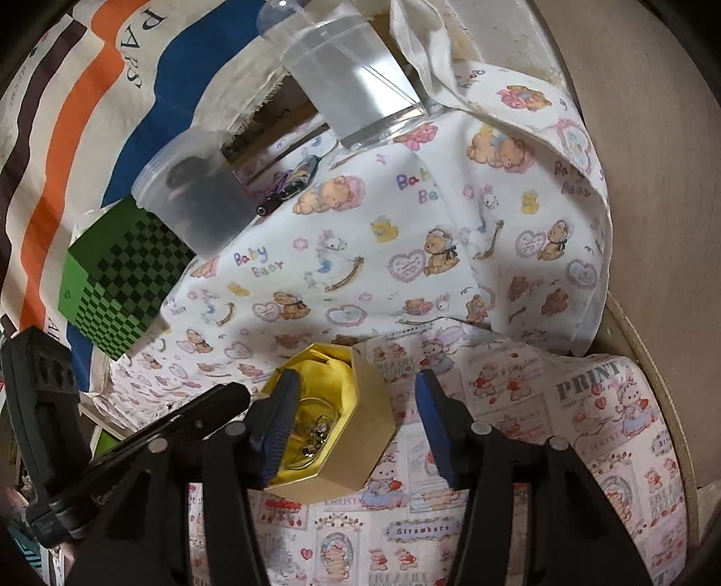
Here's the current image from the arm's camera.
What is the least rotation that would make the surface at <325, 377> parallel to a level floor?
about 33 degrees
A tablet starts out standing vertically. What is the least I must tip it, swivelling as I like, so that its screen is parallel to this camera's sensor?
about 34 degrees
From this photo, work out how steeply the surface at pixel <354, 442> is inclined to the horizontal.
about 78 degrees
